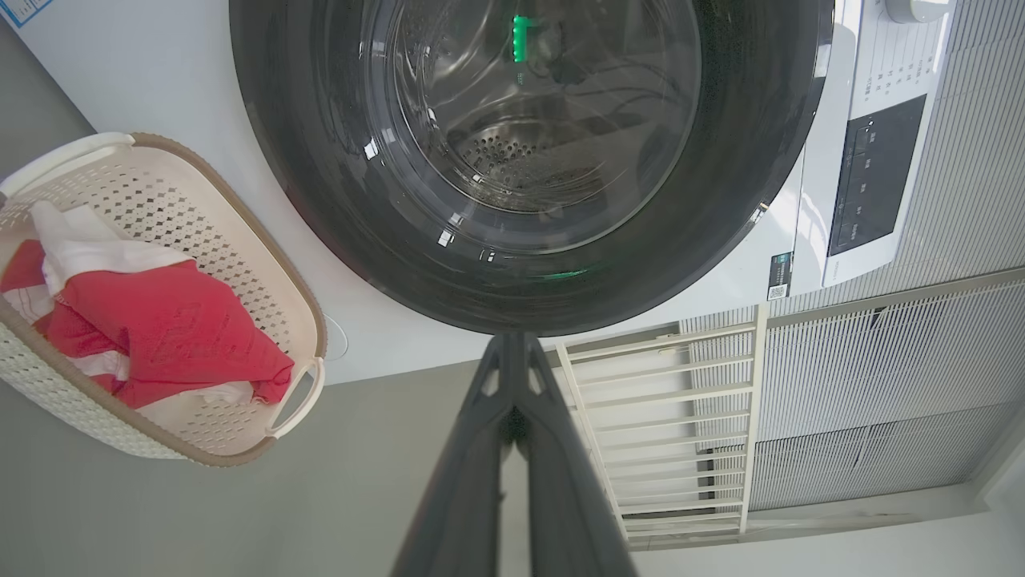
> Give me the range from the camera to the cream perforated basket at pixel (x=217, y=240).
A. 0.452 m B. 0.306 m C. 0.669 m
A
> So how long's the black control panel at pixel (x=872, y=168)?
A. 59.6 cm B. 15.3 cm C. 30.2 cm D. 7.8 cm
B
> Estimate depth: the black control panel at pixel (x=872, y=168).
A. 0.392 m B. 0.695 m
A
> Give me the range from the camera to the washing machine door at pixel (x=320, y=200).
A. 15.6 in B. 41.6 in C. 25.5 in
A
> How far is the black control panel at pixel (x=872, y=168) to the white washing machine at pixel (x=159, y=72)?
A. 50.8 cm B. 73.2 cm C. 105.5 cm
B
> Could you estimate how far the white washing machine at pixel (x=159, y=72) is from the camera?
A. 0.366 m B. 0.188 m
A
